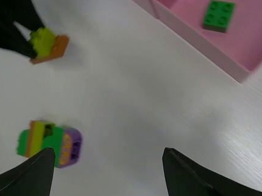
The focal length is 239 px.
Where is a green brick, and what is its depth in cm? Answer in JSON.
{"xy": [219, 15], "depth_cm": 30.0}
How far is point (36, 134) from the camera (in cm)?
39.0
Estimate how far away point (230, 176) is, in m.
0.31
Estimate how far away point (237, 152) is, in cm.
30.9
